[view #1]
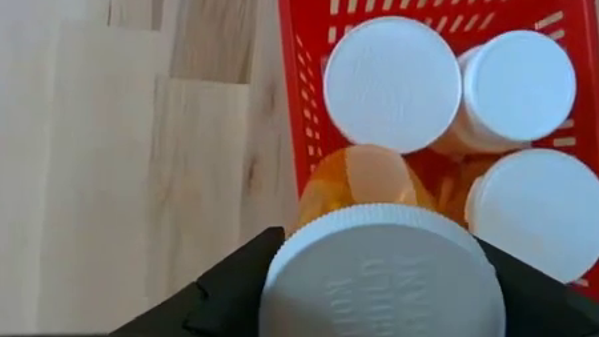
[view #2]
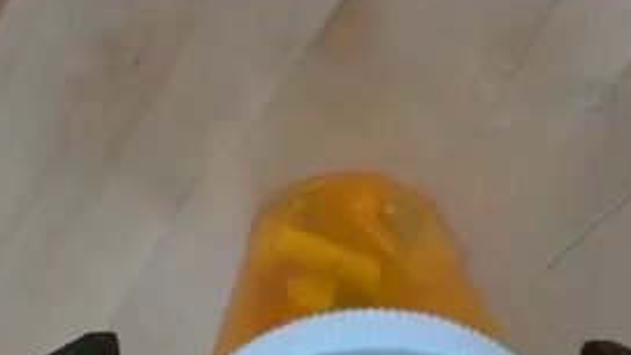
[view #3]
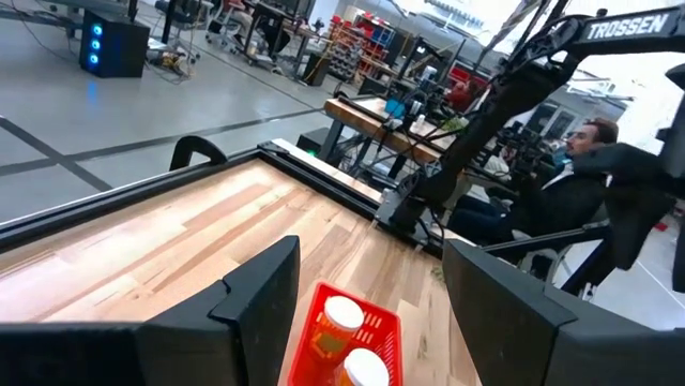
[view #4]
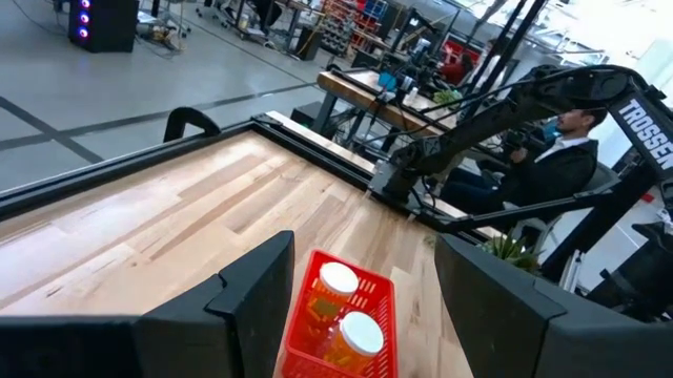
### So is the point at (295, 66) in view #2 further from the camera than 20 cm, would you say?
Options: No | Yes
No

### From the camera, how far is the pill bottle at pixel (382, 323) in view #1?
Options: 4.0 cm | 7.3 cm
7.3 cm

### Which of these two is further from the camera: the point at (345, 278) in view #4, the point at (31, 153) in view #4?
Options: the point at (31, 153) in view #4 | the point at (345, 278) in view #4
the point at (31, 153) in view #4

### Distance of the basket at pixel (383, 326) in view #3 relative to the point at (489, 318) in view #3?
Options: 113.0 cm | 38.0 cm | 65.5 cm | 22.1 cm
38.0 cm

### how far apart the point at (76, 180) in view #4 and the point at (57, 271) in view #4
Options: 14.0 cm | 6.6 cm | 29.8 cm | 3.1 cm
14.0 cm

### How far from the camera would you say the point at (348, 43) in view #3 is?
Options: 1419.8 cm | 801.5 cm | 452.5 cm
452.5 cm

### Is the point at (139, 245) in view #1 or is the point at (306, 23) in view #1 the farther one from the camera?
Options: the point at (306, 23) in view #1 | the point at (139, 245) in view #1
the point at (139, 245) in view #1

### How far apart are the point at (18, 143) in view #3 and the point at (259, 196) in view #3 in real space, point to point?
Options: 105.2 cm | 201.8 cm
201.8 cm

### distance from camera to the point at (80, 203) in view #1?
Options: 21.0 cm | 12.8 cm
21.0 cm

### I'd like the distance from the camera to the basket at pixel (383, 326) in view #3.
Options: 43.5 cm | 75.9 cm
43.5 cm

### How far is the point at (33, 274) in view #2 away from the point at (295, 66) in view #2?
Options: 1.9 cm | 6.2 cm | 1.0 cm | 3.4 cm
6.2 cm

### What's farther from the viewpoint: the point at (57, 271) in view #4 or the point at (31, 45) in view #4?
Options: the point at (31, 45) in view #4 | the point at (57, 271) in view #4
the point at (31, 45) in view #4

